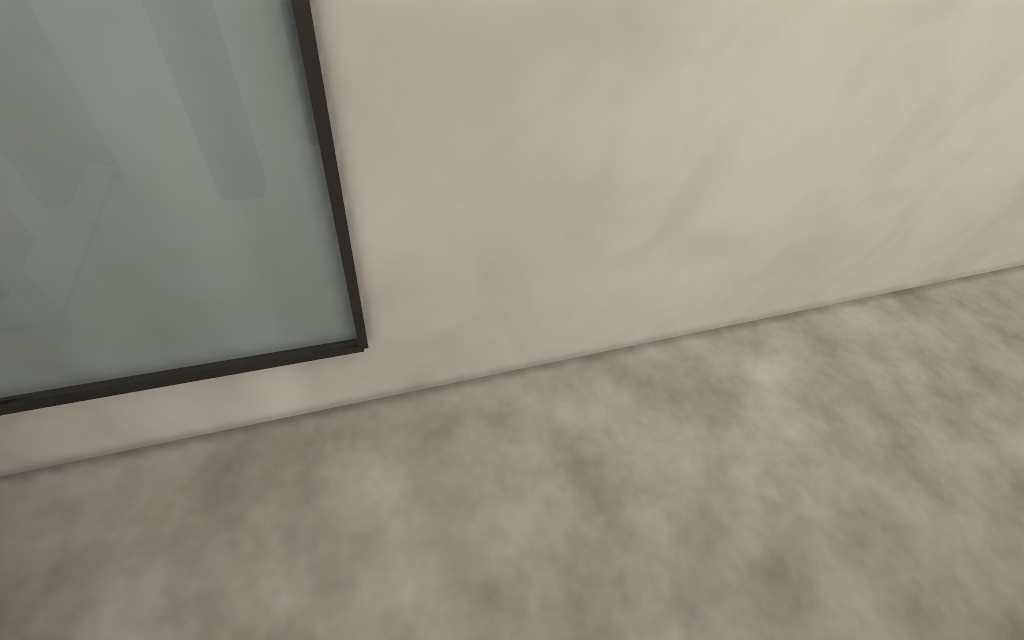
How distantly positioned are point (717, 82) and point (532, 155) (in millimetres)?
436

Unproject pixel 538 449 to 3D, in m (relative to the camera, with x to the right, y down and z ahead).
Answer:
(0.082, 0.401, 1.431)

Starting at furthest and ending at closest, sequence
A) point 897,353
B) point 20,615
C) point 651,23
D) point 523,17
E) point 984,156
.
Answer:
point 897,353
point 984,156
point 20,615
point 651,23
point 523,17

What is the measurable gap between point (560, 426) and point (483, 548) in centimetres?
44.2

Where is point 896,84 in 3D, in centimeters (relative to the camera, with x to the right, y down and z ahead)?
(98.8, -60.5, 118.7)

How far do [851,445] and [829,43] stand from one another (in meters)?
1.27

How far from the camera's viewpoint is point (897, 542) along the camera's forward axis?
137.7cm

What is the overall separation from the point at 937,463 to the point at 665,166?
1.46 metres

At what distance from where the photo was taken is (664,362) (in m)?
1.73

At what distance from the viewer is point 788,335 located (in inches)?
75.23

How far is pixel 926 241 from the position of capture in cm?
191.8

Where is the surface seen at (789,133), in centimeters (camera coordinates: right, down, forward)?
(71.7, -48.2, 119.4)

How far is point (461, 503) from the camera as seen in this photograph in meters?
1.29

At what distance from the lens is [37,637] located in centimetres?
99.4

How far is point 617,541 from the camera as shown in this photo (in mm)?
1278

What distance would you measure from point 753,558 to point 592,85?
1.30 metres

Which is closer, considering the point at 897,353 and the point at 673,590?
the point at 673,590

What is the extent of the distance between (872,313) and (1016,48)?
1.12 metres

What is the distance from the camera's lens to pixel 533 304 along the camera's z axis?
4.523 ft

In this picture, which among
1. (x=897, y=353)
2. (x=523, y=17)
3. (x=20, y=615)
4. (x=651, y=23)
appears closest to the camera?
(x=523, y=17)

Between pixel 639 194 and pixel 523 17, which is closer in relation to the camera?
pixel 523 17

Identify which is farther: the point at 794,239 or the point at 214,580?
the point at 794,239

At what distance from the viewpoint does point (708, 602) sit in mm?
1205
